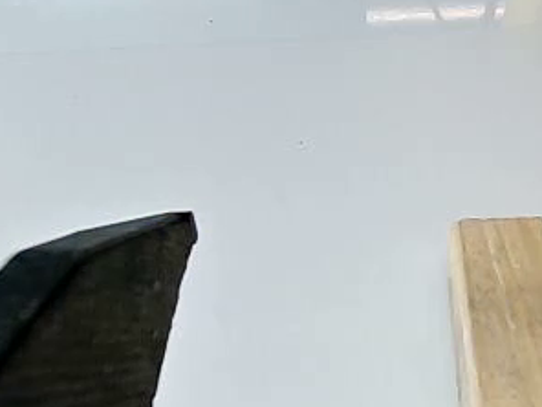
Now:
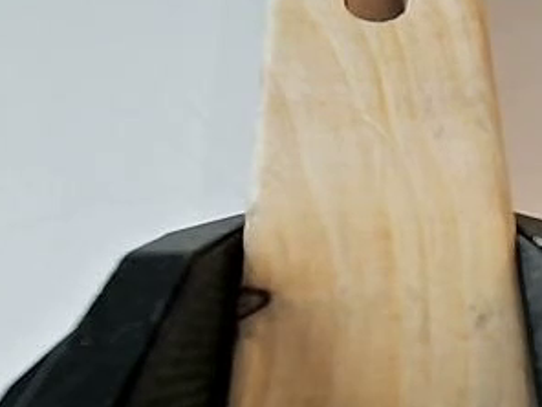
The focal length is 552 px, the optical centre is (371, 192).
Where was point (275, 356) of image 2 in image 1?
out of view
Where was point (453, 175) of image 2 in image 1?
out of view
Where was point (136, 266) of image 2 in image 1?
on the gripper
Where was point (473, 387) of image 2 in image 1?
out of view
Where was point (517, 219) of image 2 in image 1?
out of view
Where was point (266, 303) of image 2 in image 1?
out of view
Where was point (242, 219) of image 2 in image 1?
out of view
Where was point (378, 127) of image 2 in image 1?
out of view
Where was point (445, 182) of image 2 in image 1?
out of view
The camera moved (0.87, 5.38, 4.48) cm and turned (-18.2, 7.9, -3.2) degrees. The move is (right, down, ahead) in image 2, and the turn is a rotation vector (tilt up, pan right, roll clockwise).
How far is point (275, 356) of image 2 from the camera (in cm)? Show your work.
Match in image 1: out of view, so can't triangulate
Depth by eye ~ 7.3 cm
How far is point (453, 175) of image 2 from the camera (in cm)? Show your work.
Match in image 1: out of view, so can't triangulate
Depth by eye ~ 8.6 cm
